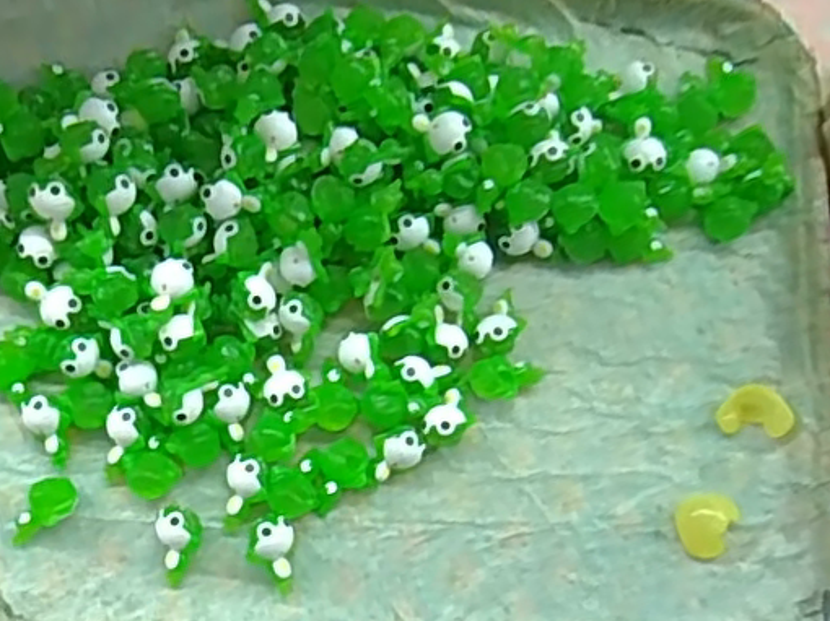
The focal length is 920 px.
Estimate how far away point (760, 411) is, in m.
0.317
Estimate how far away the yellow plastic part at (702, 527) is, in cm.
31.7
